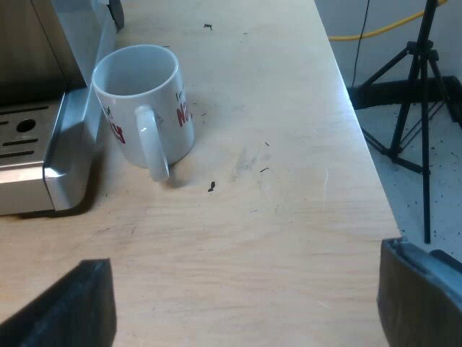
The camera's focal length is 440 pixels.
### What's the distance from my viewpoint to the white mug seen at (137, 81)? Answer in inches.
18.0 inches

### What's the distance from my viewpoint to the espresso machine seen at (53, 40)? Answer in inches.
17.0 inches

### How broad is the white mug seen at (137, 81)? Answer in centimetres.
7.7 centimetres

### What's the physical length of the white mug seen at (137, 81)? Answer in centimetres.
12.1 centimetres

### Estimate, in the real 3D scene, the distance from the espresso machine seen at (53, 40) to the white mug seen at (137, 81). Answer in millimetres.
86 millimetres

